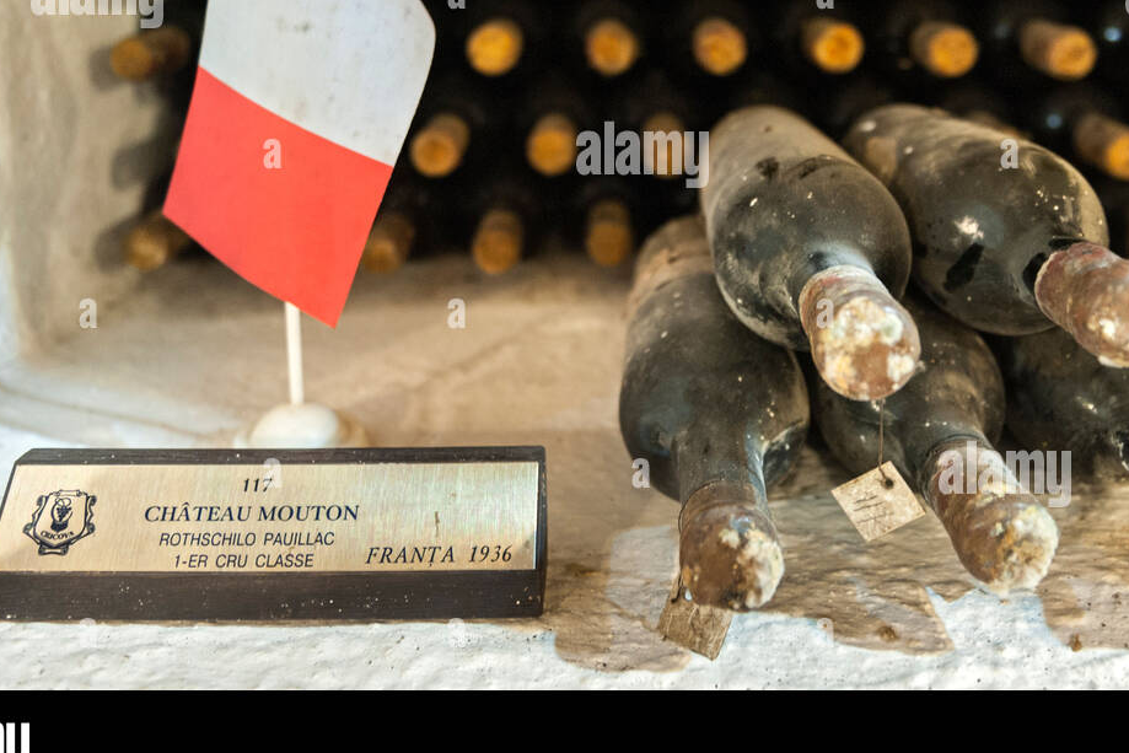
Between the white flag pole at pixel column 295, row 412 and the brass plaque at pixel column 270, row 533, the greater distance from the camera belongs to the white flag pole.
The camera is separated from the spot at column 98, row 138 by 26.7 inches.
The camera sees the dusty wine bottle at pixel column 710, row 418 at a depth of 18.3 inches.
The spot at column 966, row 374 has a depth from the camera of 19.1 inches.
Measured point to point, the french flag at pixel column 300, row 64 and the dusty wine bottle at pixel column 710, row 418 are 7.8 inches apart.
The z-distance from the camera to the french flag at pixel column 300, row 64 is 19.9 inches.
